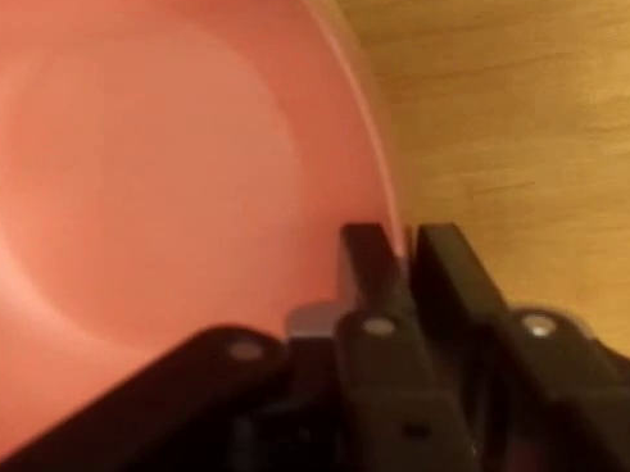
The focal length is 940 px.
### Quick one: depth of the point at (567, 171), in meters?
0.378 m

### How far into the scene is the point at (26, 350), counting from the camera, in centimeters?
26.6 cm

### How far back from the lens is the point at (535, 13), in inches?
14.1 in

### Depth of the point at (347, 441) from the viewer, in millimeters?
102 mm

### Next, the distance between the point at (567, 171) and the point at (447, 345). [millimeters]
242 mm

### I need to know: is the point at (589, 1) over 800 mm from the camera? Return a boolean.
False

